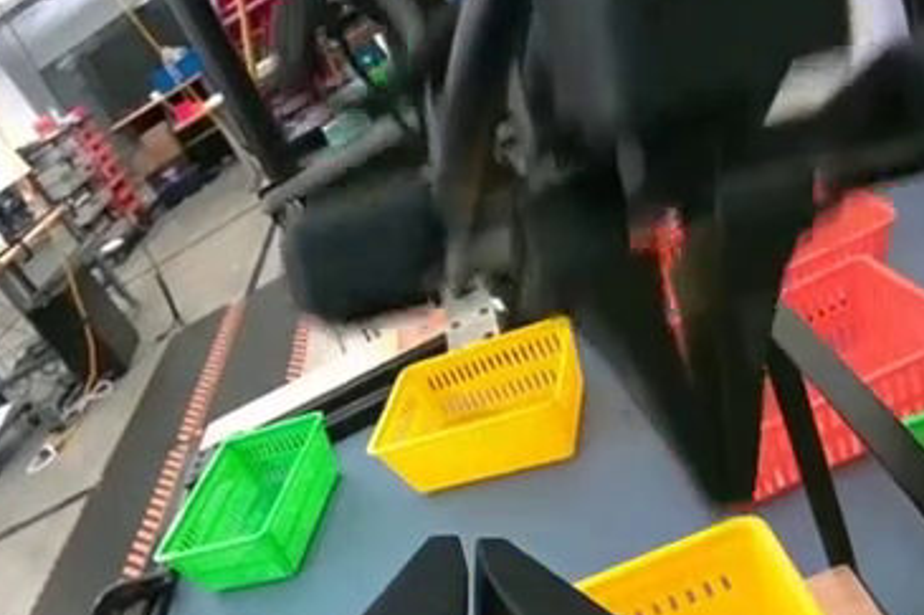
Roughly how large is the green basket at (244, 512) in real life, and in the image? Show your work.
Real size ≈ 17.3 cm
Opposite edges: (211, 589), (313, 414)
Size in the image = sqrt((313 - 211)^2 + (589 - 414)^2) = 203 px
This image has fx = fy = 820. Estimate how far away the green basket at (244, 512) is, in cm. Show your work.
Depth = focal length * real size / size in the image = 820 * 17.3 / 203 = 69.9 cm
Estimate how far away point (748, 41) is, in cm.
14.7
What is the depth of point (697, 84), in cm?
15.0
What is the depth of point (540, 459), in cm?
57.3
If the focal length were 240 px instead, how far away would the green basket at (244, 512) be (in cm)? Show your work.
Depth = focal length * real size / size in the image = 240 * 17.3 / 203 = 20.5 cm
